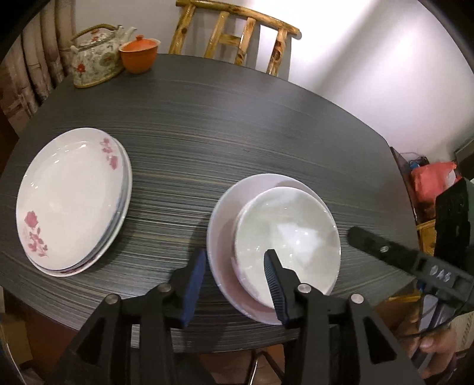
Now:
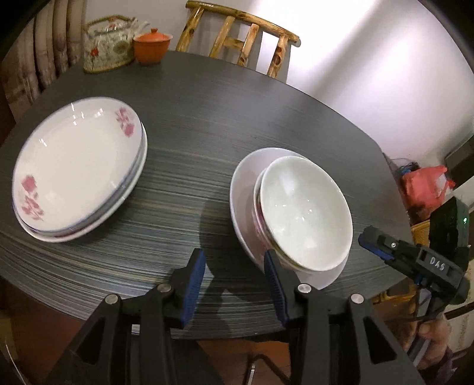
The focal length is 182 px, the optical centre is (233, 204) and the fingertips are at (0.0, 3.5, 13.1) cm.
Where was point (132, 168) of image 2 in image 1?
[120, 202]
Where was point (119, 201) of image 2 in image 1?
[111, 237]
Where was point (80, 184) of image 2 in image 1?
[77, 217]
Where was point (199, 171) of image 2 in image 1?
[187, 197]
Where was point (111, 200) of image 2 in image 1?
[104, 238]
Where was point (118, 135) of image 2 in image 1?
[105, 168]
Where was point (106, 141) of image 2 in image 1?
[96, 172]
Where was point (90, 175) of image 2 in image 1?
[85, 208]
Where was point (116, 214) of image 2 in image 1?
[111, 245]
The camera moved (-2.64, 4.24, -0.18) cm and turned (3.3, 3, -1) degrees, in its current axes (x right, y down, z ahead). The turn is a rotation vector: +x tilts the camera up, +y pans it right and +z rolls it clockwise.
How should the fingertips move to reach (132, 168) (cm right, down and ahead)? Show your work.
Same point in image 1: (120, 202)
Lens distortion: too large to triangulate
Depth by eye: about 13.9 cm
Right of the camera: about -8.9 cm
Down from the camera: about -3.1 cm
From the fingertips = (right, down, depth) - fingertips = (-8.9, -3.1, 13.9) - (0.0, 3.5, 13.1) = (-8.9, -6.6, 0.8) cm
Would closing now pinch that exact spot? no
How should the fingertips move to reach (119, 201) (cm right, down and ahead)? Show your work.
Same point in image 1: (111, 237)
Lens distortion: too large to triangulate
Depth by eye: about 13.0 cm
Right of the camera: about -9.5 cm
Down from the camera: about -0.2 cm
From the fingertips = (right, down, depth) - fingertips = (-9.5, -0.2, 13.0) - (0.0, 3.5, 13.1) = (-9.5, -3.7, -0.1) cm
Would closing now pinch that exact spot? no
